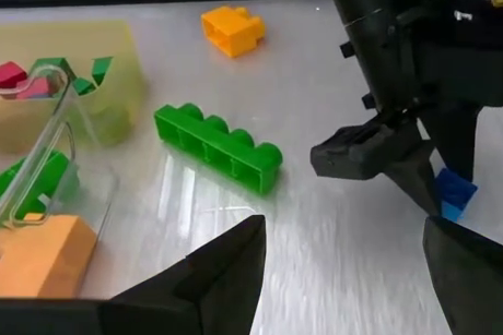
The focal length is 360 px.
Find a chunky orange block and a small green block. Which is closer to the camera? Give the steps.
Chunky orange block: at (235, 28), depth ~ 42.2 cm
Small green block: at (249, 163), depth ~ 29.0 cm
Compare the depths: 29.0 < 42.2
Answer: small green block
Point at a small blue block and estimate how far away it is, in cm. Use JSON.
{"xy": [456, 189], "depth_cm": 28.7}
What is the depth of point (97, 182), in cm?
32.2
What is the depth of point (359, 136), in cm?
21.4
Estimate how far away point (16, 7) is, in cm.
51.3
